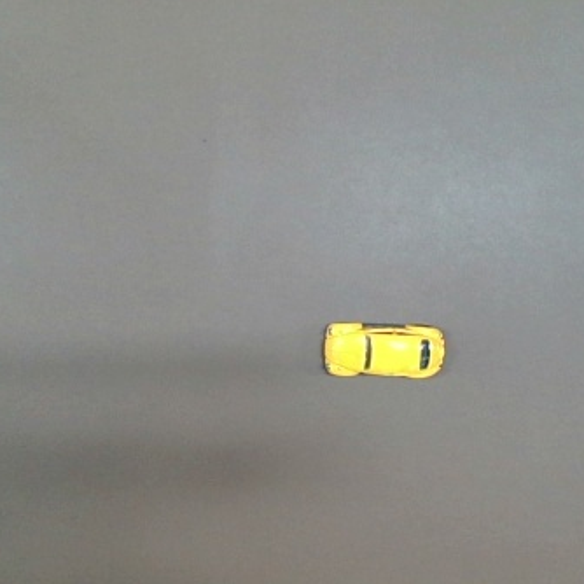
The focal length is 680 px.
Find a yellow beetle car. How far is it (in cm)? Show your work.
Location: (357, 348)
Edge pixels: (324, 347), (442, 352)
Size in pixels = sqrt((442 - 324)^2 + (352 - 347)^2) = 118 px
True size ≈ 10.6 cm
Depth = focal length * true size / size in pixels = 680 * 10.6 / 118 = 61.1 cm
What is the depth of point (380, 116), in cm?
59.7
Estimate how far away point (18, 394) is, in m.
0.638
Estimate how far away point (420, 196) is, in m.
0.606
